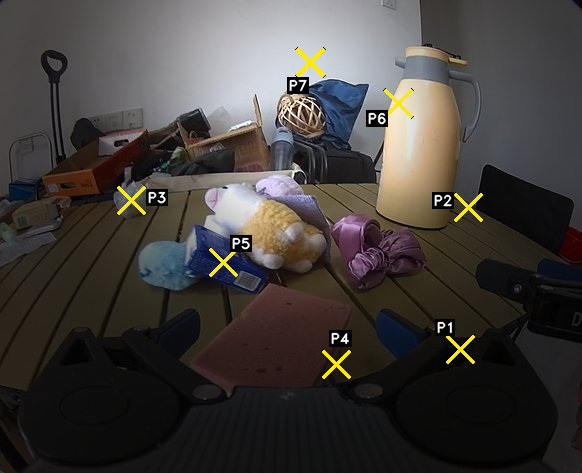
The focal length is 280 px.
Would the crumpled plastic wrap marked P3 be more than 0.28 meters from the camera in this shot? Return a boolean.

True

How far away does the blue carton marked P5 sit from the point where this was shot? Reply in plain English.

The blue carton marked P5 sits 0.237 meters from the camera.

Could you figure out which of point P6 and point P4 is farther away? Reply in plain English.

Out of point P6 and point P4, the one further from the camera is point P6.

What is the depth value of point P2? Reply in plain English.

In camera coordinates, point P2 has a depth of 0.573 meters.

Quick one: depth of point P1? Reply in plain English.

Looking through the camera, point P1 is about 0.079 meters away.

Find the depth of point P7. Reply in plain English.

The z-distance from the camera to point P7 is 1.058 meters.

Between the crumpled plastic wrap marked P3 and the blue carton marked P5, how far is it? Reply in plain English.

The distance separating the blue carton marked P5 and the crumpled plastic wrap marked P3 is roughly 0.310 meters.

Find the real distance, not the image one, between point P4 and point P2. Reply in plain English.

The distance of point P4 from point P2 is about 0.584 meters.

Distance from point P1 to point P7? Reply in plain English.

The segment joining point P7 and point P1 has a length of 1.274 meters.

